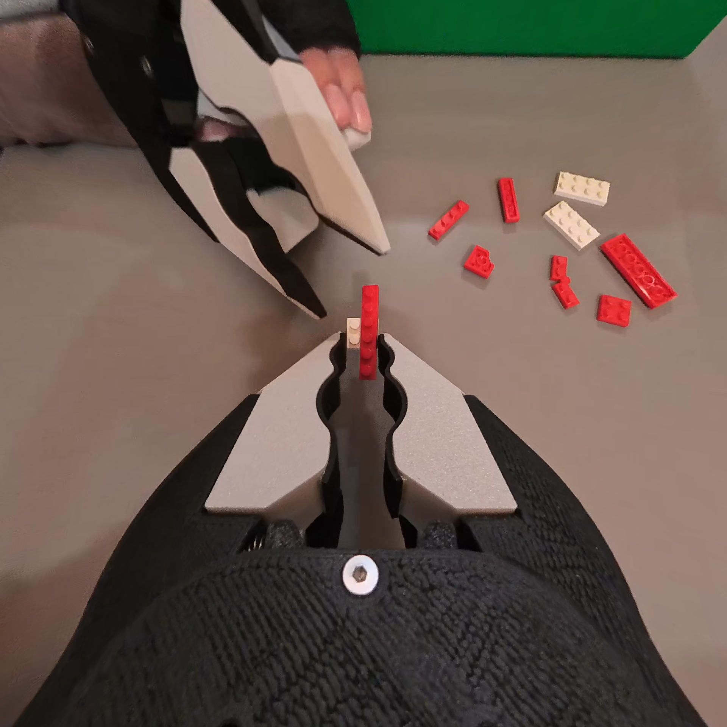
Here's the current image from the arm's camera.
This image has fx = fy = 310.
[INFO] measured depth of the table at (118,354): 0.183 meters
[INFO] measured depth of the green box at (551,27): 0.215 meters
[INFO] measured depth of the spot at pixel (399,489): 0.071 meters
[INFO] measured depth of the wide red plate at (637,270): 0.184 meters
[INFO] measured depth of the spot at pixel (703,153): 0.208 meters
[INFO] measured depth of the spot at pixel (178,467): 0.073 meters
